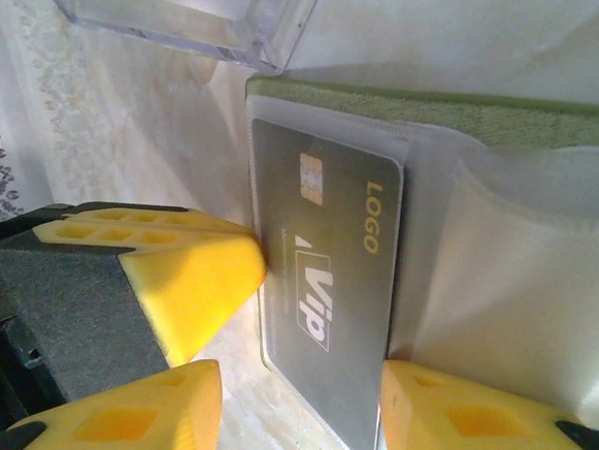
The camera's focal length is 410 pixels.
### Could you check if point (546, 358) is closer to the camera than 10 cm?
yes

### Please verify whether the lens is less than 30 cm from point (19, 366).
yes

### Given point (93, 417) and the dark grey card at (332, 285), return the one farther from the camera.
the dark grey card at (332, 285)

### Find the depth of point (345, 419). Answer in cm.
11.2 cm

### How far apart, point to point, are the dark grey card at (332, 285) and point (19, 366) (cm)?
9.4 cm

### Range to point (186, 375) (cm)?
8.2 cm

